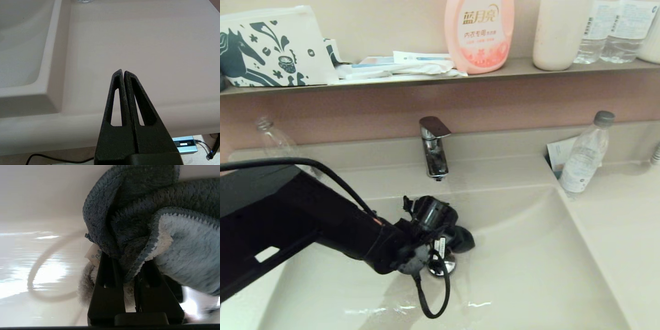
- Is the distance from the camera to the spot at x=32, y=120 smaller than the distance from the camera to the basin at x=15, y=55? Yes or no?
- yes
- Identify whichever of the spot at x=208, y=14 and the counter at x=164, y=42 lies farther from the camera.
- the spot at x=208, y=14
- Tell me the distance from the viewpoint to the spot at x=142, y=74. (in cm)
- 30 cm
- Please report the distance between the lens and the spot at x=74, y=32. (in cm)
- 38 cm
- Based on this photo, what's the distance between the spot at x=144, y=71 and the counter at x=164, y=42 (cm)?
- 10 cm
